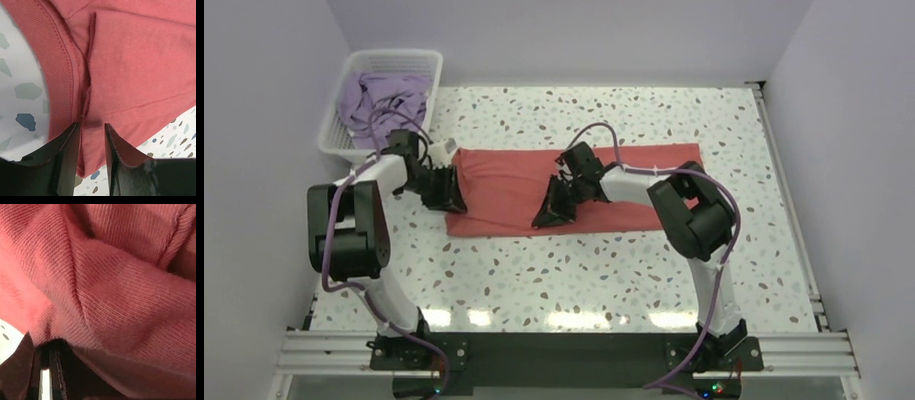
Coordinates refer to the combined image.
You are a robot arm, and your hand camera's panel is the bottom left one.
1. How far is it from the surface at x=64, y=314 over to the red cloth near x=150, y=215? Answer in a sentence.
In the real scene, the surface at x=64, y=314 and the red cloth near x=150, y=215 are separated by 0.036 m, point to point.
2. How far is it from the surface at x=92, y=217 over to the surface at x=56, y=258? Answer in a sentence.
In the real scene, the surface at x=92, y=217 and the surface at x=56, y=258 are separated by 0.015 m, point to point.
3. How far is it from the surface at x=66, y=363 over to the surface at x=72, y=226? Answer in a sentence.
In the real scene, the surface at x=66, y=363 and the surface at x=72, y=226 are separated by 0.041 m, point to point.
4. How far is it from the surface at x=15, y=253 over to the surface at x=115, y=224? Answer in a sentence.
In the real scene, the surface at x=15, y=253 and the surface at x=115, y=224 are separated by 0.030 m, point to point.
